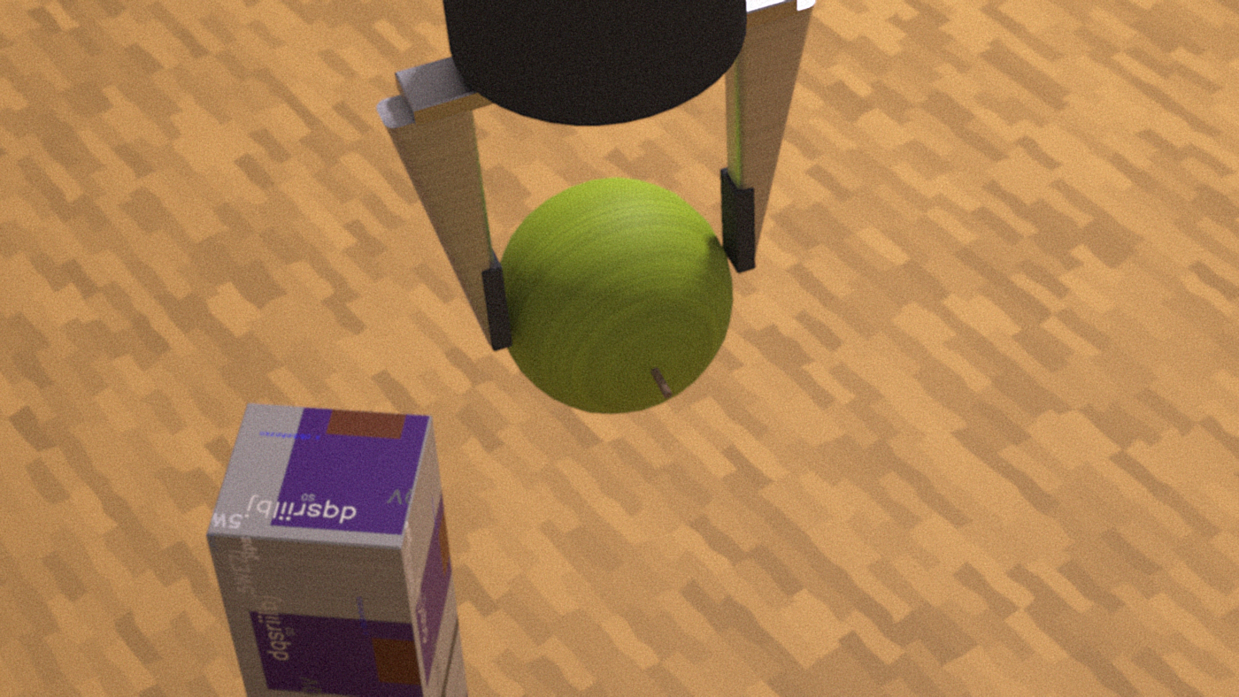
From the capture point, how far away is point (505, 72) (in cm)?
52.6

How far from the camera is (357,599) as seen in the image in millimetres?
791

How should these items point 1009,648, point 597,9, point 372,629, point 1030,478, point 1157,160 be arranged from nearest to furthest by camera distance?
1. point 597,9
2. point 372,629
3. point 1009,648
4. point 1030,478
5. point 1157,160

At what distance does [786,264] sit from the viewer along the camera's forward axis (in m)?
1.137

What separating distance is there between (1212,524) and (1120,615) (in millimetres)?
72

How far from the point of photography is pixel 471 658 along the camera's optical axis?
0.966m

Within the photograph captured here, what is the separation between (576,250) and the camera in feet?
1.982

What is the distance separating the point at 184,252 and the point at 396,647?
1.341ft

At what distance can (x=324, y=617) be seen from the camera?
31.56 inches

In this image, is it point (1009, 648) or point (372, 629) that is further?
point (1009, 648)

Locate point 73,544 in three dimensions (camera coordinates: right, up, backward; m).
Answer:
(-0.256, -0.092, -1.017)

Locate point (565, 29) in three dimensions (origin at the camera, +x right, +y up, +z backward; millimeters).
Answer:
(-13, 75, -508)

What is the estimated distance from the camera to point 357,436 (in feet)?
2.638

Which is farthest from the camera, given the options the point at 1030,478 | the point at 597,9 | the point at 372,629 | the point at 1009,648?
the point at 1030,478

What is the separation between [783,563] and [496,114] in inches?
14.03

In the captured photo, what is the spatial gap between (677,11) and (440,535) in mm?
376

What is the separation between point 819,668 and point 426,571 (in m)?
0.220

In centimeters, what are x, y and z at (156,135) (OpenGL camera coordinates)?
(-26.1, 12.0, -122.2)

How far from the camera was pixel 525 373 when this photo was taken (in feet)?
2.067

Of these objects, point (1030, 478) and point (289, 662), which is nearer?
point (289, 662)

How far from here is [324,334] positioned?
43.66 inches

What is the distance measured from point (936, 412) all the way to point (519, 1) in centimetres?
59.4
